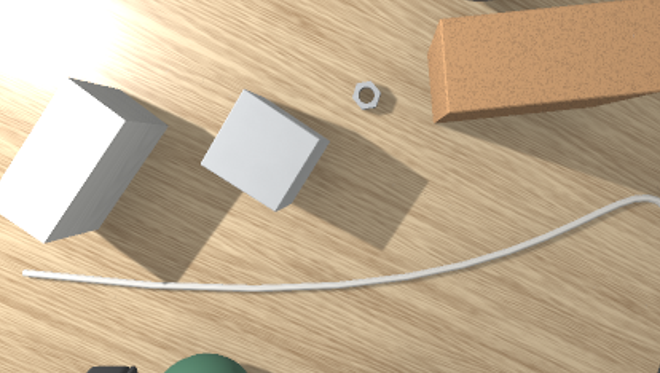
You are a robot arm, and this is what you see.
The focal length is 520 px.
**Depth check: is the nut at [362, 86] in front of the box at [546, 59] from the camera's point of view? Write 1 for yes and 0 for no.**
0

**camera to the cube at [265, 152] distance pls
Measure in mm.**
It's 313 mm away.

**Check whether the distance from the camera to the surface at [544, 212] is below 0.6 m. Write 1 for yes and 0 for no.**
1

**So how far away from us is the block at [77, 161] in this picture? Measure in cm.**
I'd say 32 cm.

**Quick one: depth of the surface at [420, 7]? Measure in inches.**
Roughly 14 in from the viewpoint.

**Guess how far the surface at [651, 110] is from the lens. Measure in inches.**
Roughly 13 in.

